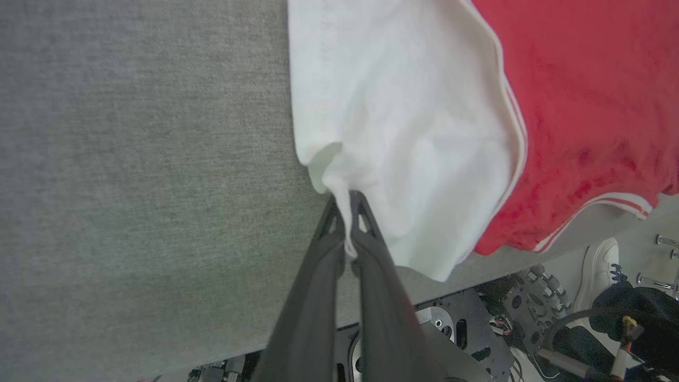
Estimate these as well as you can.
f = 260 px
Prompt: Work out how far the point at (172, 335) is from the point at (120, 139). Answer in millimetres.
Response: 96 mm

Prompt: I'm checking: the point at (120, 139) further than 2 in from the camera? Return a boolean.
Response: True

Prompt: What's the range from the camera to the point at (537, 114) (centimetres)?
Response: Somewhere near 14.1 cm.

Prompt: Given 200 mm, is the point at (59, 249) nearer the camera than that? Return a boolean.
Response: True

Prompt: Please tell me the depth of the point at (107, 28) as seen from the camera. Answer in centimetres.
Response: The point at (107, 28) sits about 8.8 cm away.

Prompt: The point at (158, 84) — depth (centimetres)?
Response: It's 9.7 cm away.

